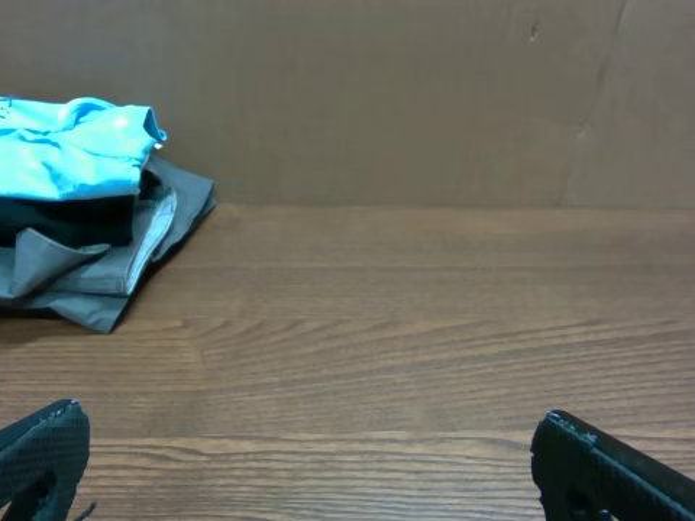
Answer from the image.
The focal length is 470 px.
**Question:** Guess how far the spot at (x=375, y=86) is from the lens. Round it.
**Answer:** The spot at (x=375, y=86) sits about 55cm away.

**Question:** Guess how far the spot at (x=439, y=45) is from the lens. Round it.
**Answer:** The spot at (x=439, y=45) sits about 54cm away.

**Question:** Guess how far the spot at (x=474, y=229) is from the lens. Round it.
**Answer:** The spot at (x=474, y=229) sits about 58cm away.

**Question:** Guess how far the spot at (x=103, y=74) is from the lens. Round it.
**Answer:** The spot at (x=103, y=74) sits about 51cm away.

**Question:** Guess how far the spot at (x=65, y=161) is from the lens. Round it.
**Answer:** The spot at (x=65, y=161) sits about 34cm away.

